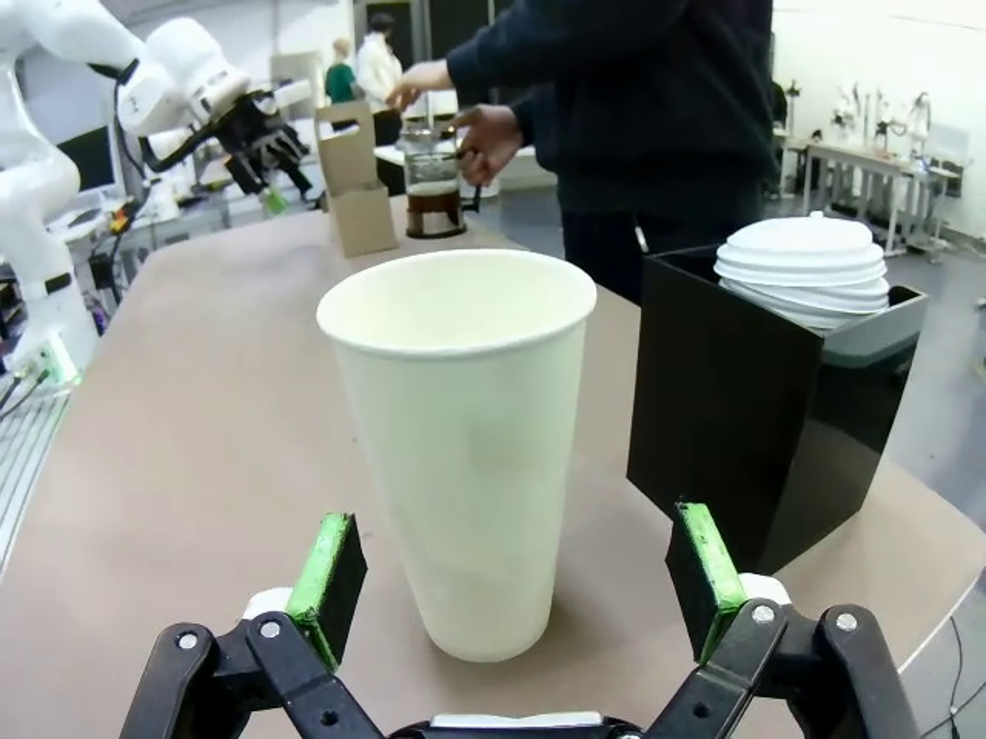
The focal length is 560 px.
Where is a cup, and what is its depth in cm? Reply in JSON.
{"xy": [458, 447], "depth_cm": 15.9}
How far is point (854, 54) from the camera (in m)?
4.830
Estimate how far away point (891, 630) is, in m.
0.211
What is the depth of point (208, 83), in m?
0.610
